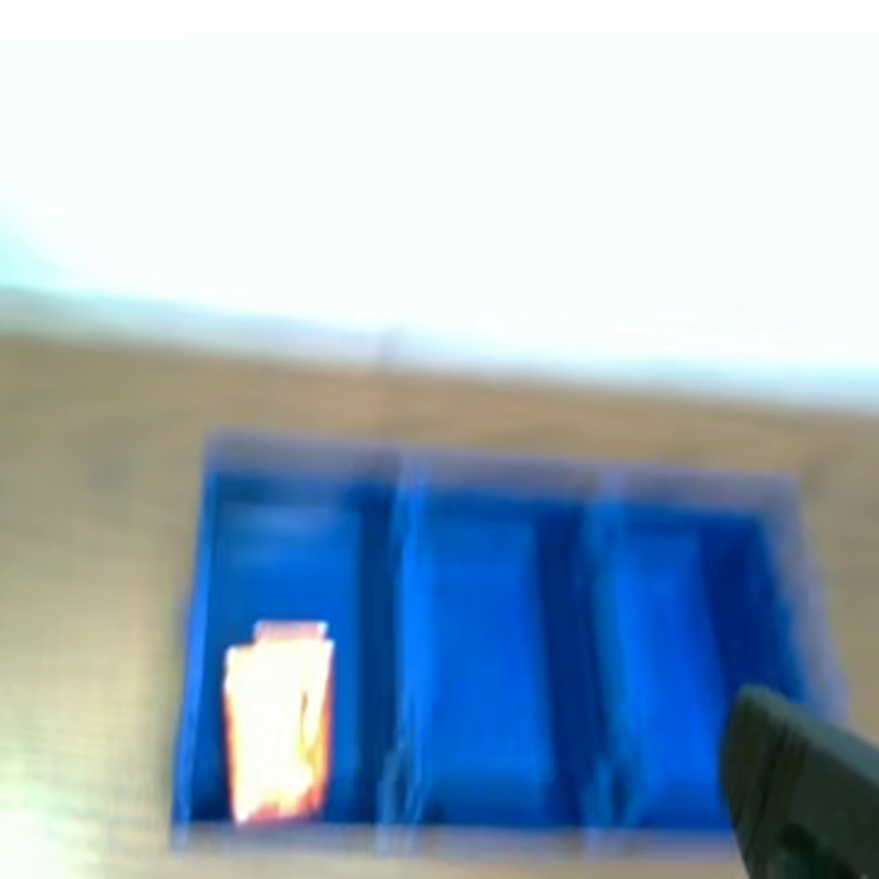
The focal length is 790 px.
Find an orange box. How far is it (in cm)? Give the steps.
Location: (277, 667)
Edge pixels: (279, 623), (279, 819)
Size in pixels = 819 - 623 = 196 px
Actual size ~ 9.9 cm
Distance = focal length * actual size / size in pixels = 790 * 9.9 / 196 = 39.9 cm
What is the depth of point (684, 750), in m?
0.42
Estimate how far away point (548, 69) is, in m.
0.31
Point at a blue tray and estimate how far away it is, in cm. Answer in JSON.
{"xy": [560, 599], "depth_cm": 40.7}
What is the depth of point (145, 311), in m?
0.46
